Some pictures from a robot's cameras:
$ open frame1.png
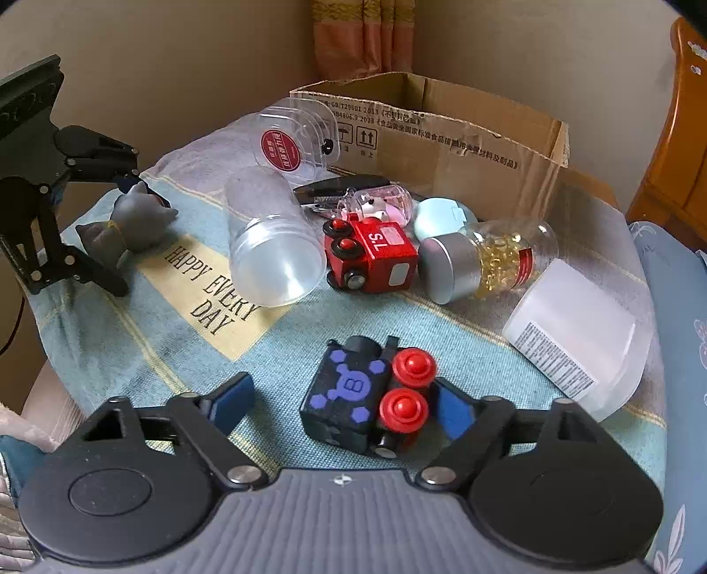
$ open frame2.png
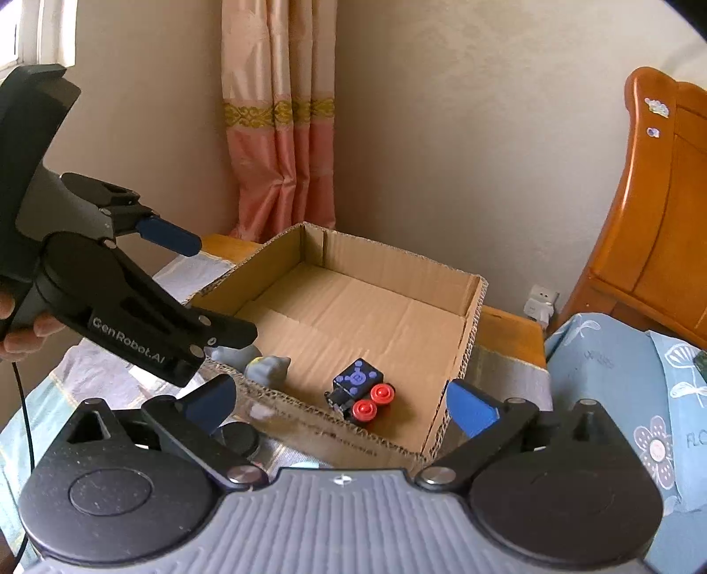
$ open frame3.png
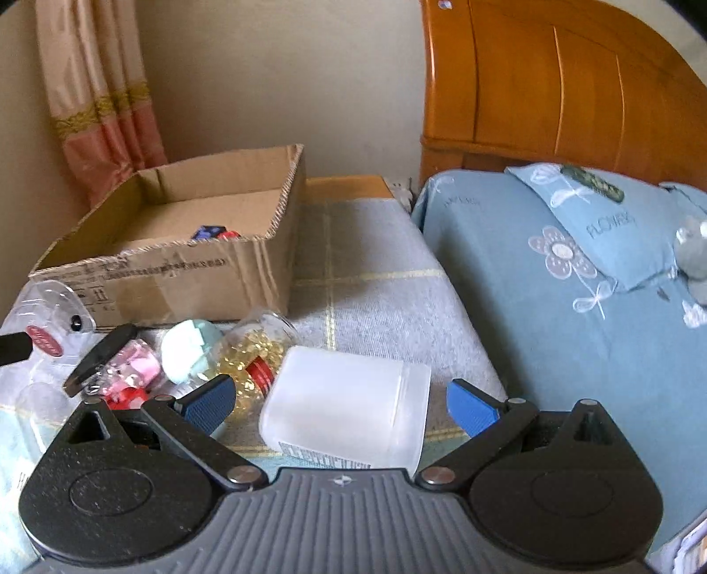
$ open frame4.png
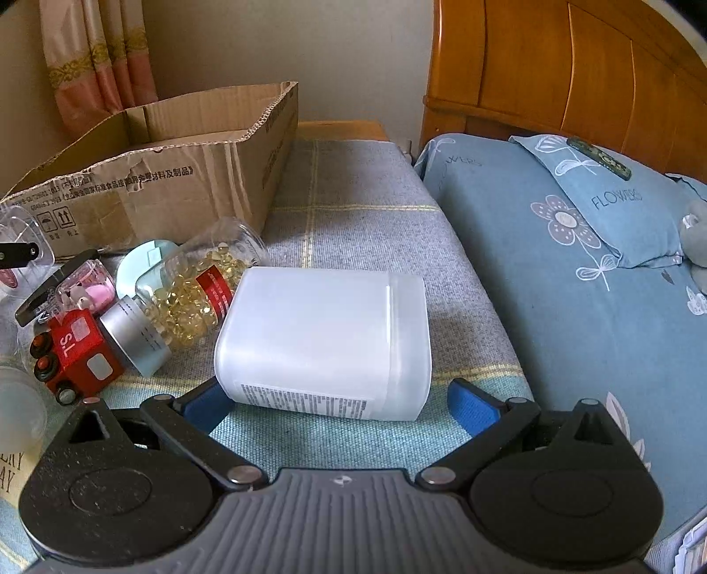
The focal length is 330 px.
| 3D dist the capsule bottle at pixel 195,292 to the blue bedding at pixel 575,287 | 434 millimeters |
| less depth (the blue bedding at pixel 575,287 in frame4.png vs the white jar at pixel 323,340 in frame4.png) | the white jar |
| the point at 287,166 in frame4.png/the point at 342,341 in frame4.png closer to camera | the point at 342,341 in frame4.png |
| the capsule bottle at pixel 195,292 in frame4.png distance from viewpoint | 149 millimeters |
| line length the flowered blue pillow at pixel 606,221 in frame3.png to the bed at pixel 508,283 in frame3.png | 280 millimeters |
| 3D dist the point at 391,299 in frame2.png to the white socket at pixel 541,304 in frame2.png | 673 millimeters |
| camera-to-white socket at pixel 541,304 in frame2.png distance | 842 millimeters |
